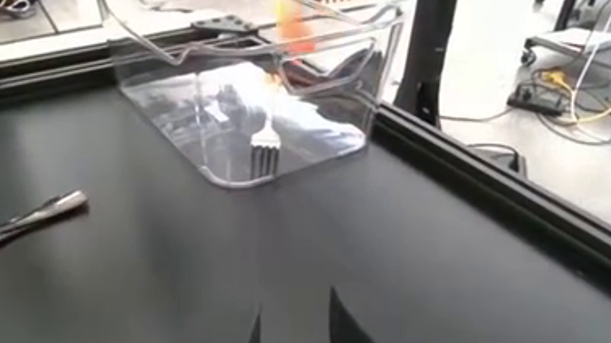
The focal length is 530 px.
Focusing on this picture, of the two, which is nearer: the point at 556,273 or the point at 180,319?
the point at 180,319

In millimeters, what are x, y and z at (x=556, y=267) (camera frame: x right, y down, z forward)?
(154, 60, 344)

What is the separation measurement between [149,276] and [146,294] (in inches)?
0.61

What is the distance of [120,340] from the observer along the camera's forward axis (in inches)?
10.34

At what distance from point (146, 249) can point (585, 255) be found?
275 mm

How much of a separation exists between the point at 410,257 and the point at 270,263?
0.09 meters

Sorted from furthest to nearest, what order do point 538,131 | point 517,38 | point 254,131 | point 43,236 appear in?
point 517,38 → point 538,131 → point 254,131 → point 43,236

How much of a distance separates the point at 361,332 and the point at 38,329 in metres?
0.24

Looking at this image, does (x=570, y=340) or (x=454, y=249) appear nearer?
(x=570, y=340)

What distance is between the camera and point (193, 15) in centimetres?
57.8

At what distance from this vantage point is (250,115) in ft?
1.23

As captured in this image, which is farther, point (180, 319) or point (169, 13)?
point (169, 13)

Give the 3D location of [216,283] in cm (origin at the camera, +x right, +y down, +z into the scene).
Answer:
(-5.3, 6.6, 30.6)

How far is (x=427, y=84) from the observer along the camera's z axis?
2.22 meters

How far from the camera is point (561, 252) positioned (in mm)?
357

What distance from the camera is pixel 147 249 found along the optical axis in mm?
326

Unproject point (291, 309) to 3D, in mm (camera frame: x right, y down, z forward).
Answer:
(-8, 78, 294)

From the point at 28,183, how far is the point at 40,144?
0.198 feet

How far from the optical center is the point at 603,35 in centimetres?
294.7

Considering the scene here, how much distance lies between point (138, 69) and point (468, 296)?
318 millimetres

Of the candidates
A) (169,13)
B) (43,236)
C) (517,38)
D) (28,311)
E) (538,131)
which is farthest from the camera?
(517,38)

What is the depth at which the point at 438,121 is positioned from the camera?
2349 millimetres

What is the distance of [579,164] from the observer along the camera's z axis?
7.230 feet
